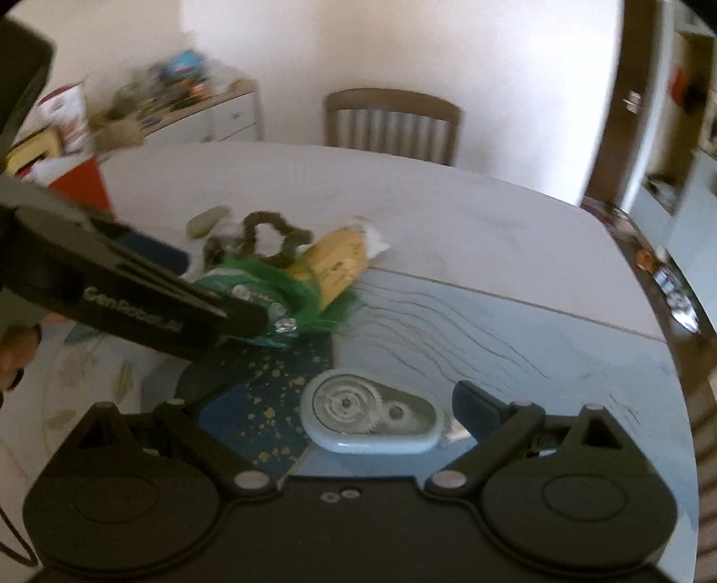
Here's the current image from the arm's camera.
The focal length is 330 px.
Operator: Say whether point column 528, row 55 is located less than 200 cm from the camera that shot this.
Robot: Yes
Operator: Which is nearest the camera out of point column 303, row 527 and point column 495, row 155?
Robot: It looks like point column 303, row 527 is nearer.
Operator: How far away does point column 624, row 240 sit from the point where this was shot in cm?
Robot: Point column 624, row 240 sits about 195.8 cm away.
